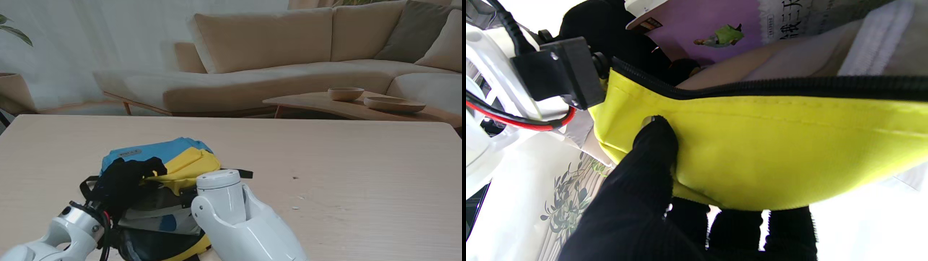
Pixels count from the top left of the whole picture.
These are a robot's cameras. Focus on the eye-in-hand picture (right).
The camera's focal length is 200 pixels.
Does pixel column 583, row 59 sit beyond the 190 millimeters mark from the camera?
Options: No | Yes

No

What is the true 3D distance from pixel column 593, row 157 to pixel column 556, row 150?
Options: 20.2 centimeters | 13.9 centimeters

20.2 centimeters

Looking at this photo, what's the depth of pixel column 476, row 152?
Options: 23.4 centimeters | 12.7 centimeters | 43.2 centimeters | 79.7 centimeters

12.7 centimeters

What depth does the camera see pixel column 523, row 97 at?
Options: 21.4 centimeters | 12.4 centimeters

12.4 centimeters

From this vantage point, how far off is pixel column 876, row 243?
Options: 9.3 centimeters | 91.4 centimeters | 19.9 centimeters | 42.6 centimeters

42.6 centimeters

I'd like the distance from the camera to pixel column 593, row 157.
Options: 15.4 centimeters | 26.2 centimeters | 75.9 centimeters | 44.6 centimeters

75.9 centimeters

